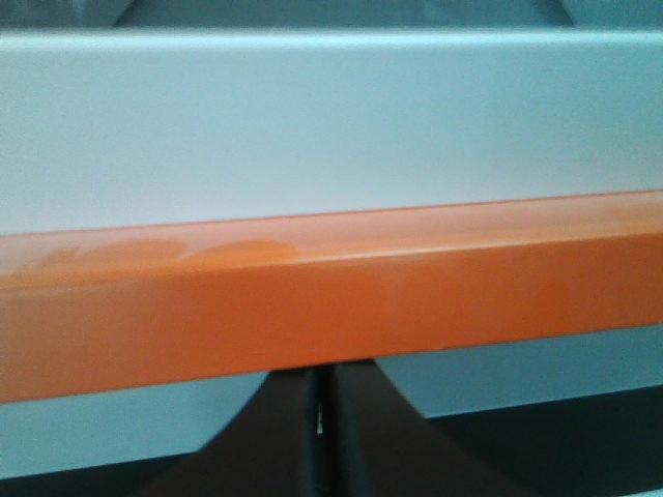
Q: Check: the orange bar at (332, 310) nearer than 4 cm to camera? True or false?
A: False.
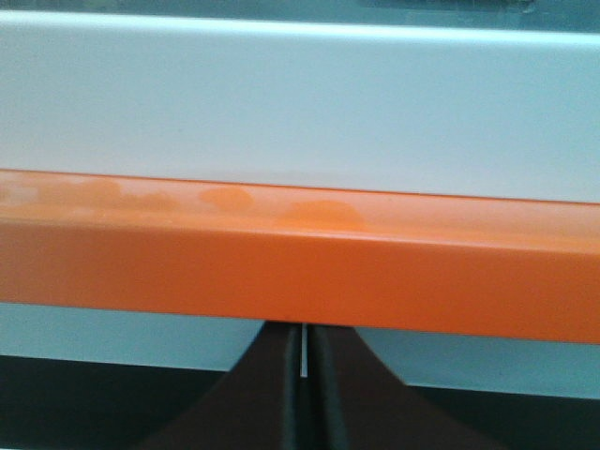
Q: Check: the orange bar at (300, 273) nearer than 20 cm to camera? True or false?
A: True.
